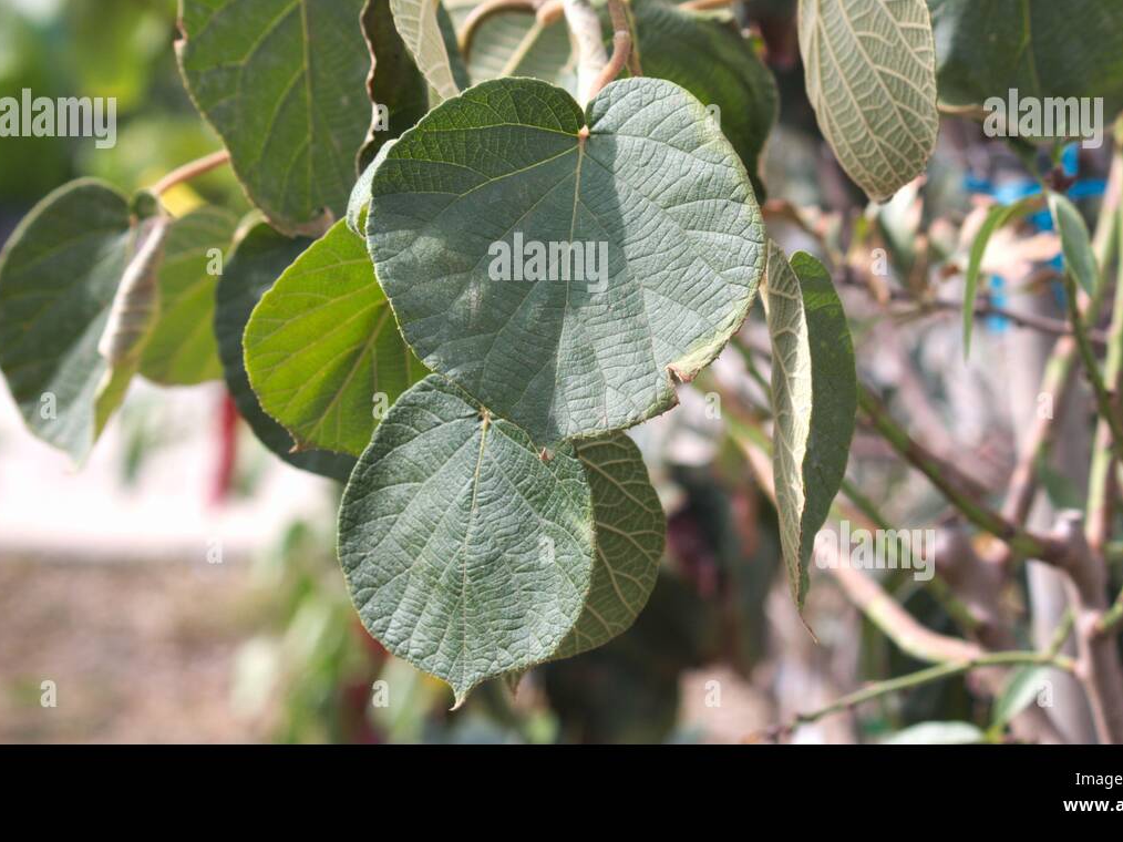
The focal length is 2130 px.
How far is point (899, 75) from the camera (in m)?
0.702
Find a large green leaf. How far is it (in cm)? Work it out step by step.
Location: (601, 232)
Endpoints: (369, 228), (760, 269)
Span in the image = √((760 - 369)² + (269 - 228)²) = 393 px
Real span ≈ 11.9 cm
Distance = focal length · real span / span in the image = 2130 · 11.9 / 393 = 64.5 cm
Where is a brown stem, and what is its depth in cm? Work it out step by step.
Location: (1094, 636)
Endpoints: (1068, 512), (1118, 742)
Span in the image = √((1118 - 1068)² + (742 - 512)²) = 235 px
Real span ≈ 10.1 cm
Distance = focal length · real span / span in the image = 2130 · 10.1 / 235 = 91.5 cm
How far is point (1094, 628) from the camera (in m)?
0.898
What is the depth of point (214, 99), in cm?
80.1
